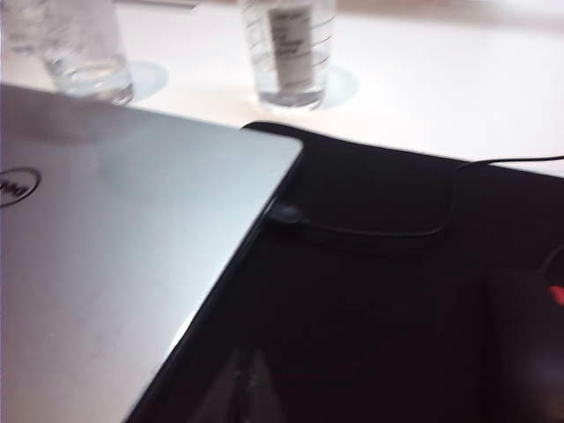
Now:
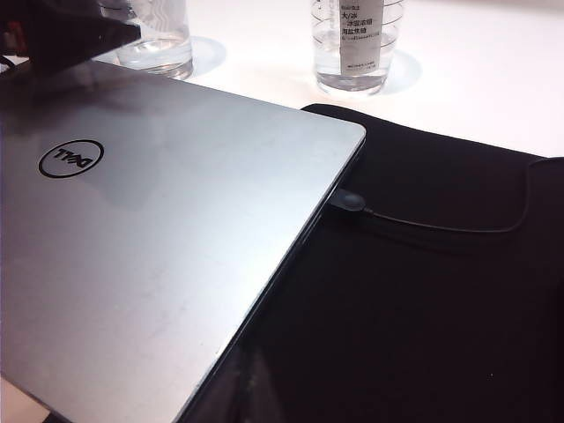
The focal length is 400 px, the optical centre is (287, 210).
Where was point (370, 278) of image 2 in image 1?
[308, 286]
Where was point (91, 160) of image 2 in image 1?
[26, 189]
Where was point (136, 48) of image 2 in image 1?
[72, 77]
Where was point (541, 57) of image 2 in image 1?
[467, 68]
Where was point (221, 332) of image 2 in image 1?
[157, 352]
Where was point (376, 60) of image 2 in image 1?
[312, 77]
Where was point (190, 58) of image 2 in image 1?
[130, 83]
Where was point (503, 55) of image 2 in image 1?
[432, 68]
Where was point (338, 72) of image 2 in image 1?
[277, 90]
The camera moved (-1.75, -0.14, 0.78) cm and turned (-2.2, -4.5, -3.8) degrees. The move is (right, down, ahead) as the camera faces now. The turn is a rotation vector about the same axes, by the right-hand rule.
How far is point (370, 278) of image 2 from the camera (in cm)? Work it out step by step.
Match in image 1: (308, 286)
Lens distortion: small
With the camera's turn undone = (308, 286) rotated by (2.2, 4.5, 3.8) degrees = (335, 273)
Shift in x = 335 - 370 = -35 px
Pixels from centre = 335 - 287 = 48 px
Depth = (focal length × move right - pixels from centre × move ahead) / shift = (400 × (-1.75) - 48 × 0.78) / (-35) = (-700 - 37.44) / (-35) = -737.44 / (-35) = 21.1 cm
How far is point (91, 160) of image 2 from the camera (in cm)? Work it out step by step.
Match in image 1: (26, 189)
Lens distortion: small
With the camera's turn undone = (26, 189) rotated by (2.2, 4.5, 3.8) degrees = (70, 159)
Shift in x = 70 - 91 = -21 px
Pixels from centre = 70 - 287 = -217 px
Depth = (focal length × move right - pixels from centre × move ahead) / shift = (400 × (-1.75) - (-217) × 0.78) / (-21) = (-700 - (-169.26)) / (-21) = -530.74 / (-21) = 25.3 cm
